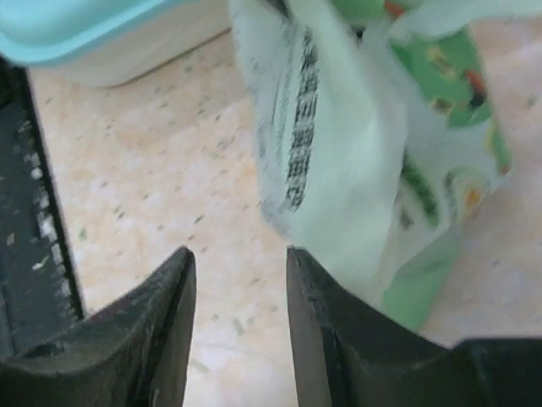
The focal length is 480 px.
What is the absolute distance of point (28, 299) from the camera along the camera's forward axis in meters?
0.41

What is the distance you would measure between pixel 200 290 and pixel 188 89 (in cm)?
19.1

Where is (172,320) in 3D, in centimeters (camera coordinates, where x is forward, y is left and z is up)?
(10.0, 2.1, -2.4)

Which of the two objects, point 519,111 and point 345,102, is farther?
point 519,111

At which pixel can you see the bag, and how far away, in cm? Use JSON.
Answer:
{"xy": [342, 164], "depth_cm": 18.0}

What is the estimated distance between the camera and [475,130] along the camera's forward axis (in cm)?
26.8

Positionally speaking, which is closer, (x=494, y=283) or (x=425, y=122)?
(x=425, y=122)

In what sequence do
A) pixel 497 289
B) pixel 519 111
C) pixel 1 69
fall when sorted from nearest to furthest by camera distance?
1. pixel 497 289
2. pixel 519 111
3. pixel 1 69

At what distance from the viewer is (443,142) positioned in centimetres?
25.7

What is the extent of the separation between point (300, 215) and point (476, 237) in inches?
8.14

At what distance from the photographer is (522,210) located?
344 mm

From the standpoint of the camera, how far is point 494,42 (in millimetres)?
391

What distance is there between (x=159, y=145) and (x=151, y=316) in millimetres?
363

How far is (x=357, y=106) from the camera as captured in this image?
17.9 cm

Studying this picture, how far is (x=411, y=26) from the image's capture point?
0.27m

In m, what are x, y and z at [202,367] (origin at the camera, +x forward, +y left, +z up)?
(0.362, 0.052, -0.123)

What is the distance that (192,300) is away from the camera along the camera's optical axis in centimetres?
14.4

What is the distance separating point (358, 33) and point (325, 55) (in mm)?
67
